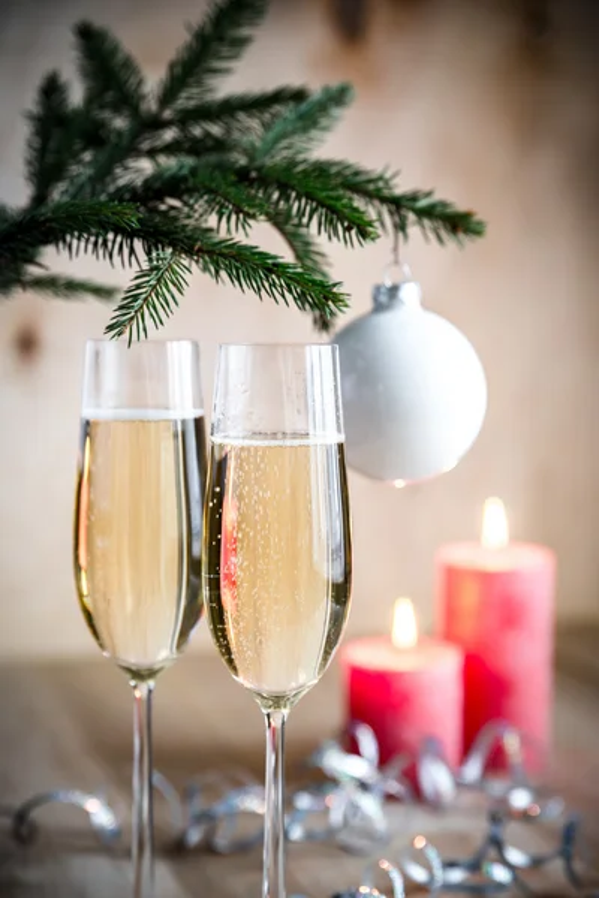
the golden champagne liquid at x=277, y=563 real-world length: 96mm
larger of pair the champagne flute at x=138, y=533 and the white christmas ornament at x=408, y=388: The champagne flute
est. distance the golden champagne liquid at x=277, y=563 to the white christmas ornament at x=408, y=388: 107mm
